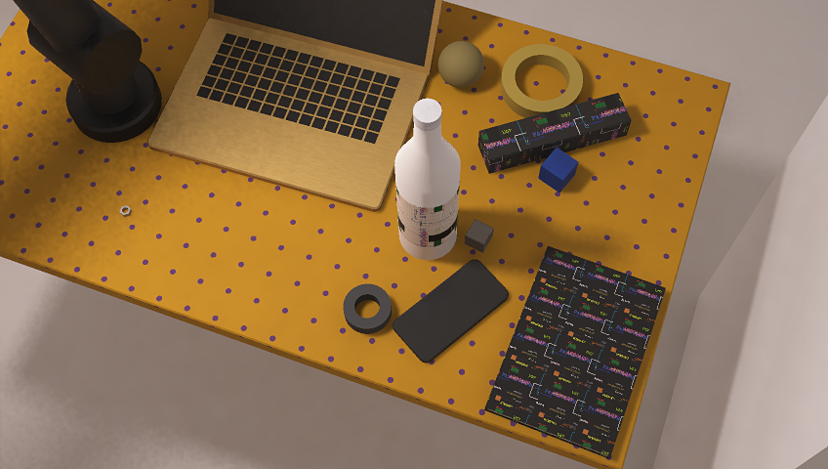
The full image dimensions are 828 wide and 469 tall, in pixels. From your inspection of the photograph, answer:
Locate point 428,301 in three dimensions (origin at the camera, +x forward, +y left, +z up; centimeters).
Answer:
(129.6, -1.8, -8.5)

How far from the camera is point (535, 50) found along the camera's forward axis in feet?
4.723

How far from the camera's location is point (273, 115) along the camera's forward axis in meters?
1.412

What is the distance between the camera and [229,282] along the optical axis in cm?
132.0

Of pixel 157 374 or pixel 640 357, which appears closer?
pixel 640 357

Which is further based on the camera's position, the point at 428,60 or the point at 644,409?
the point at 644,409

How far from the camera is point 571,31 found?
2370 mm

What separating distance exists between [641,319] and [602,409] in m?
0.128

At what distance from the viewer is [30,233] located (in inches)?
53.33

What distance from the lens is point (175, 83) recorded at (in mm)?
1453

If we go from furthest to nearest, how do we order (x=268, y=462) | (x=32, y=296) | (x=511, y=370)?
(x=32, y=296) > (x=268, y=462) > (x=511, y=370)

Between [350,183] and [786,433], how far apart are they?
62.9 cm

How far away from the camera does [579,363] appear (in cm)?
125.3

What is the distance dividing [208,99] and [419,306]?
42.6cm

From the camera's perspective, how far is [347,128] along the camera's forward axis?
140.2cm

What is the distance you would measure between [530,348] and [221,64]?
0.595 metres

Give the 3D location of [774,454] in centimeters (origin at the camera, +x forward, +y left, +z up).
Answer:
(105.4, -37.2, -22.7)
